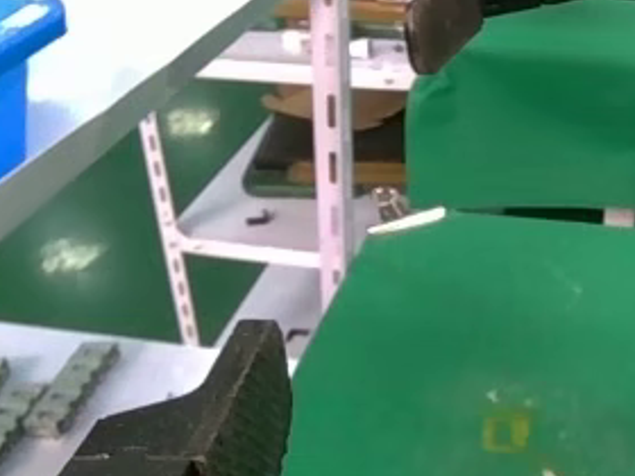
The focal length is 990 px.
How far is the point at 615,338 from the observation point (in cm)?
73.0

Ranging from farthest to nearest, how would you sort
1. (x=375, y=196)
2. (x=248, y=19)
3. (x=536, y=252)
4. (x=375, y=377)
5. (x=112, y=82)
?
(x=375, y=196), (x=536, y=252), (x=375, y=377), (x=248, y=19), (x=112, y=82)

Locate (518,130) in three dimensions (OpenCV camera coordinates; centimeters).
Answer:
(28.0, -15.0, 135.7)

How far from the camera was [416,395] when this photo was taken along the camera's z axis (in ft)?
2.279

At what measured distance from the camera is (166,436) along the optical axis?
0.128 meters

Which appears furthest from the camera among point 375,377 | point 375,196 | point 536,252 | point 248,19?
point 375,196

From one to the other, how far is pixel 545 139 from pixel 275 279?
840 mm

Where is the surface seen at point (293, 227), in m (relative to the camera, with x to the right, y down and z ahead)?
(-0.033, -0.017, 1.823)

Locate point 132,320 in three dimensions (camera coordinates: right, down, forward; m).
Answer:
(-0.375, 0.178, 2.214)

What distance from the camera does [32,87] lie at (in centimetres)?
48.3

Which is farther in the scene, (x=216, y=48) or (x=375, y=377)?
(x=375, y=377)

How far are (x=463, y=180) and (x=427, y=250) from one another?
22.58 inches

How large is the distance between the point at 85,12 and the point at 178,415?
46.6 cm

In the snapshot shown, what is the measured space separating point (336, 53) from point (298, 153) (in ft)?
4.052

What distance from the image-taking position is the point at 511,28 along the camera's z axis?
1.377m

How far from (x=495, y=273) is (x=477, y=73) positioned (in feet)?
1.895

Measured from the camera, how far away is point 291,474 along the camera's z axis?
2.101ft

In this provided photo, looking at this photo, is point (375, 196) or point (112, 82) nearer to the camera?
point (112, 82)

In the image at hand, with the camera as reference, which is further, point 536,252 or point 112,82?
point 536,252

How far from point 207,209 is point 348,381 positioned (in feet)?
3.973

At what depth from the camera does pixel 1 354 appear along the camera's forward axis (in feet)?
3.175

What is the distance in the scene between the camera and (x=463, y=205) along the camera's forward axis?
1.434 meters

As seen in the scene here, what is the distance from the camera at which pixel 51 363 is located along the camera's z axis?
940mm
